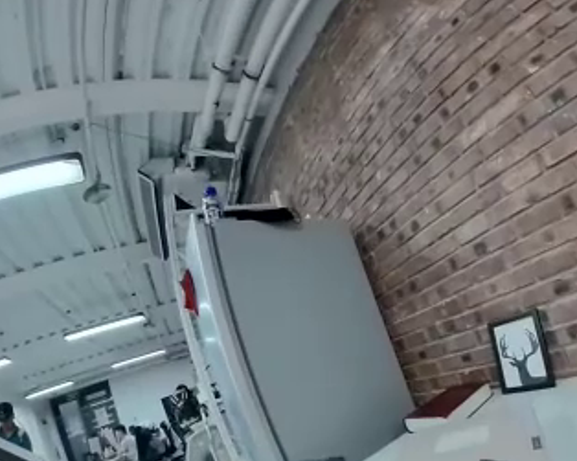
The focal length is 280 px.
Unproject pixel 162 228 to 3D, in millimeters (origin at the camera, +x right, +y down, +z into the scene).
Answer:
(-1205, -60, 2876)

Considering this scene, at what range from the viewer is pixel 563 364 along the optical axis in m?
0.378

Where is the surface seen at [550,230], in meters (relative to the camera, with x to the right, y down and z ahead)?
(0.574, -0.048, 0.461)

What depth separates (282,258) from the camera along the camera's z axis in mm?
932

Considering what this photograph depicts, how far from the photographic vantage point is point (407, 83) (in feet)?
3.008

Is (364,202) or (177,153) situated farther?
(177,153)

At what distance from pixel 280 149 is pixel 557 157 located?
5.381 ft

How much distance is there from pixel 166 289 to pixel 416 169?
14.209 ft

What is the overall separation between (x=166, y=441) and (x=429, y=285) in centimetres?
700.4

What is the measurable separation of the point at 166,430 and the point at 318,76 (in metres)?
6.672

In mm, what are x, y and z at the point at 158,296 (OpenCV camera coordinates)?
(-2067, 908, 4511)

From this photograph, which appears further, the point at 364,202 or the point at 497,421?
the point at 364,202

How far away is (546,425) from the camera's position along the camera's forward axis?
250 mm

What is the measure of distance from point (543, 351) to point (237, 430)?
1.004 meters

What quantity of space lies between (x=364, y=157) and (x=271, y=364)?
2.767 feet

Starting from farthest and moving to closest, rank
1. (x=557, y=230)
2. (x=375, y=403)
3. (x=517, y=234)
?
(x=375, y=403), (x=517, y=234), (x=557, y=230)

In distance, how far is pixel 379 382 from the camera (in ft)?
2.576

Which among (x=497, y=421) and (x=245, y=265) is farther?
(x=245, y=265)

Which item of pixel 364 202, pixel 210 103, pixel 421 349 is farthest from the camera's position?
pixel 210 103

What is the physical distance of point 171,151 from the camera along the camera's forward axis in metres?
2.530

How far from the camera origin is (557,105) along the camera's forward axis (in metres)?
0.460

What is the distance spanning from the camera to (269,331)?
78.5cm

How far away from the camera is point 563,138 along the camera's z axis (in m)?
0.447
